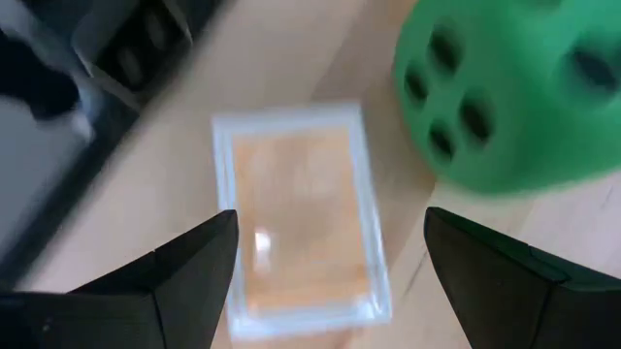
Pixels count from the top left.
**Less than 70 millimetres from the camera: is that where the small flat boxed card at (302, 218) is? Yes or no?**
No.

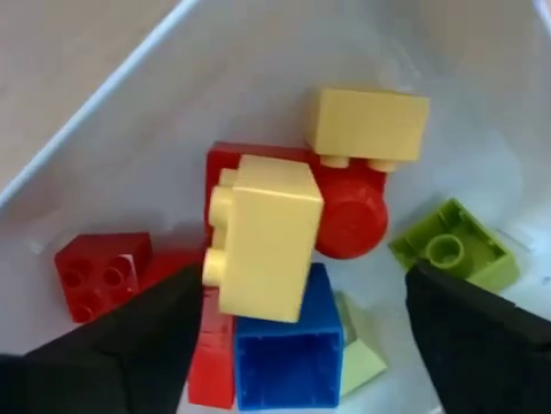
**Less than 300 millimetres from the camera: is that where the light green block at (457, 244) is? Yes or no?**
Yes.

